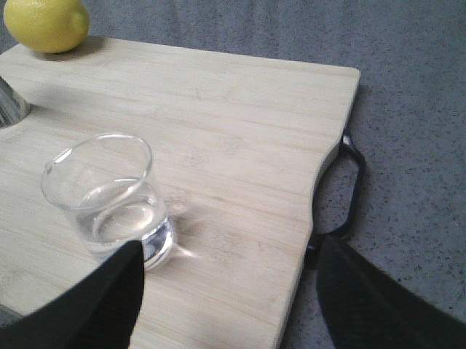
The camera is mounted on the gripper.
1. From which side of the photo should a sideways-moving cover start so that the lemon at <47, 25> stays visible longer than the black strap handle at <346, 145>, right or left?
right
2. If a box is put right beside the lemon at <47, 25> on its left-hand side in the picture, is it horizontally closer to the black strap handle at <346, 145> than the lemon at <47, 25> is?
no
